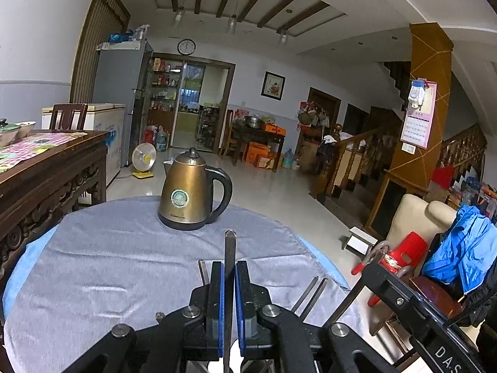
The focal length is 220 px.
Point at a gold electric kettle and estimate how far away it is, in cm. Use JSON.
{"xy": [186, 204], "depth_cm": 63.3}
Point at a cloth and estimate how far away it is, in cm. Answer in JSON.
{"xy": [111, 265], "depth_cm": 45.7}
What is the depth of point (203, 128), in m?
4.857
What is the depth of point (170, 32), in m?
3.457
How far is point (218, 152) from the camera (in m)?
4.760
